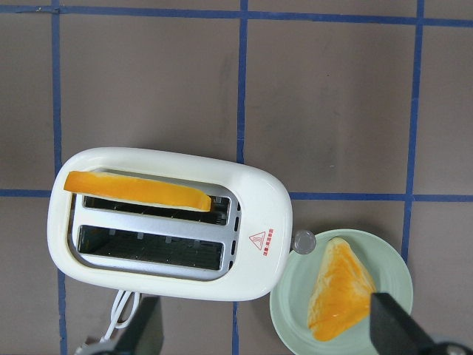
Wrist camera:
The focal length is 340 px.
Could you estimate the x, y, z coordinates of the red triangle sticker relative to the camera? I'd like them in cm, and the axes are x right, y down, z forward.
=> (1.9, 5.5, 31.2)
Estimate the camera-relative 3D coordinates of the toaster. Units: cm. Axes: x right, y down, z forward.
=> (-1.1, 7.0, 31.8)
